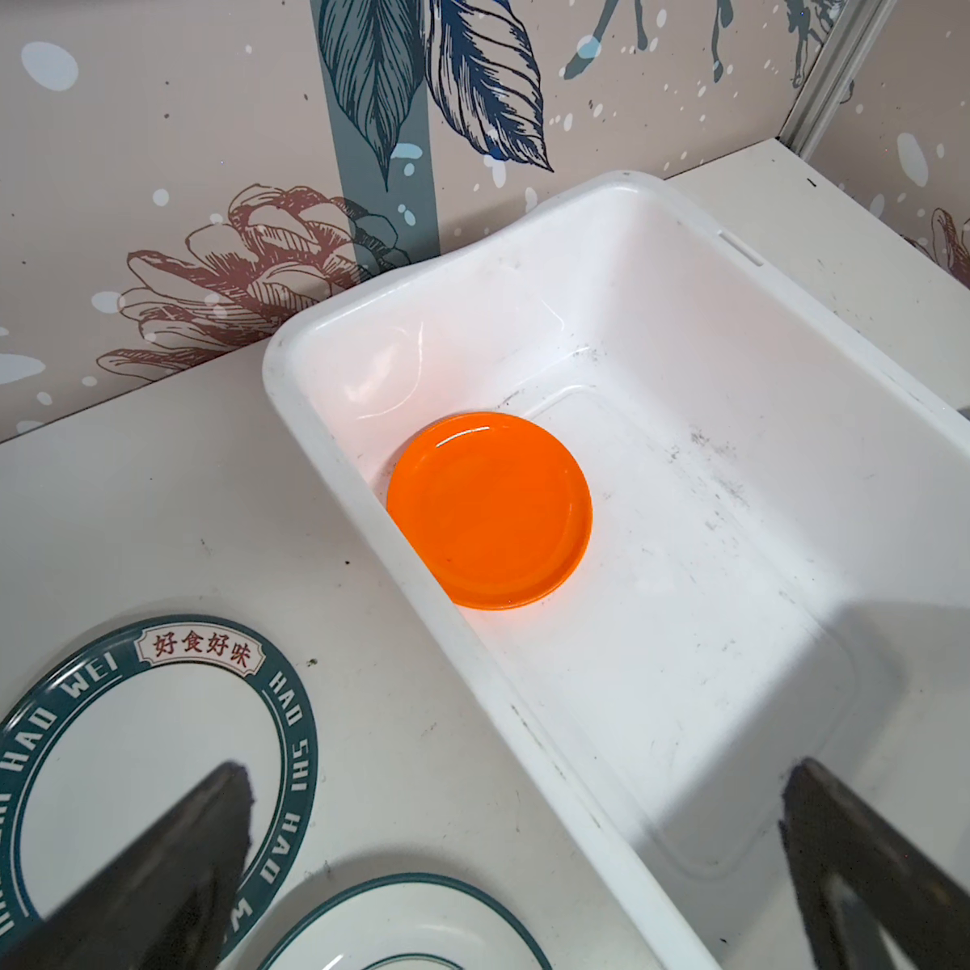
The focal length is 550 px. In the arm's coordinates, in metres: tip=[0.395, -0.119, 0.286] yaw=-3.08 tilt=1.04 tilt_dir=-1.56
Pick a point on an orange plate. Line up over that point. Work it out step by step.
Orange plate: pixel (490, 508)
Where the gripper would land: (465, 832)
Gap right in the image ≈ 0.010 m
Gap up in the image ≈ 0.194 m
Image right, in the arm's axes = (cos(yaw), sin(yaw)) = (cos(-3.08), sin(-3.08)) = (-0.998, -0.062)
Image up, in the arm's axes = (-sin(yaw), cos(yaw)) = (0.062, -0.998)
Move = gap right × image right + gap up × image up = 0.010 × (-0.998, -0.062) + 0.194 × (0.062, -0.998) = (0.002, -0.194) m
Target = tip + move = (0.395, -0.119) + (0.002, -0.194) = (0.397, -0.313) m
Length of the move = √(0.002² + (-0.194)²) = 0.194 m
Lined up before the move (within 0.02 m)? 0.194 ≥ 0.02, so no
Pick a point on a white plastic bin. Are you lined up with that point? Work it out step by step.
White plastic bin: pixel (710, 631)
Where the gripper would land: (465, 832)
Gap right in the image ≈ 0.171 m
Gap up in the image ≈ 0.115 m
Image right, in the arm's axes = (cos(yaw), sin(yaw)) = (cos(-3.08), sin(-3.08)) = (-0.998, -0.062)
Image up, in the arm's axes = (-sin(yaw), cos(yaw)) = (0.062, -0.998)
Move = gap right × image right + gap up × image up = 0.171 × (-0.998, -0.062) + 0.115 × (0.062, -0.998) = (-0.164, -0.125) m
Target = tip + move = (0.395, -0.119) + (-0.164, -0.125) = (0.231, -0.244) m
Length of the move = √((-0.164)² + (-0.125)²) = 0.206 m
Lined up (within 0.02 m)? 0.206 ≥ 0.02, so no
